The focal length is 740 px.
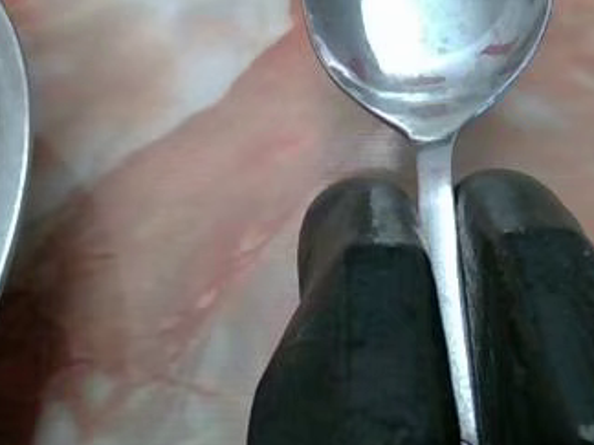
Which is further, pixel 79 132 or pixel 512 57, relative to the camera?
pixel 79 132

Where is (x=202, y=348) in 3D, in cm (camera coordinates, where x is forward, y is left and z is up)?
(12.0, 1.5, -2.0)

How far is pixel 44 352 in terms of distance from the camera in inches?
4.78

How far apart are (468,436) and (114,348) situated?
64mm

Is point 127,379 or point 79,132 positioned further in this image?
point 79,132

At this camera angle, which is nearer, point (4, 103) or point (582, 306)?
point (582, 306)

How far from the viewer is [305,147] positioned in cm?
14.3

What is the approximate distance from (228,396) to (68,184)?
5.4cm

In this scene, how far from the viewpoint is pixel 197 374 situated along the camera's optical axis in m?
0.117

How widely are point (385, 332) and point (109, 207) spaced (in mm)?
85

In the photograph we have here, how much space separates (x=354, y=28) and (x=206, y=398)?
6.5cm

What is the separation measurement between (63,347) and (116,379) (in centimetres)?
1.1

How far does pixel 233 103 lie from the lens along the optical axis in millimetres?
152

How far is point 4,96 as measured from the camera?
11.7 centimetres

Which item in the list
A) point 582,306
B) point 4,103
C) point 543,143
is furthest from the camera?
point 543,143

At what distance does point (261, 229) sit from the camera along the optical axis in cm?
13.3

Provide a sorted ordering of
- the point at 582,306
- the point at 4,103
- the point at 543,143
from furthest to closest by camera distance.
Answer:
1. the point at 543,143
2. the point at 4,103
3. the point at 582,306

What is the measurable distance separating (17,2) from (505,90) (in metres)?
0.119

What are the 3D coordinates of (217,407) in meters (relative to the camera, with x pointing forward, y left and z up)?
(0.114, 0.012, -0.028)

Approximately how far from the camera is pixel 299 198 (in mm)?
136

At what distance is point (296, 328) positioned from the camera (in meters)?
0.075

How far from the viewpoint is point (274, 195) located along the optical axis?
137 mm

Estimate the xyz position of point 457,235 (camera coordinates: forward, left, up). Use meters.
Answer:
(0.103, -0.023, -0.002)
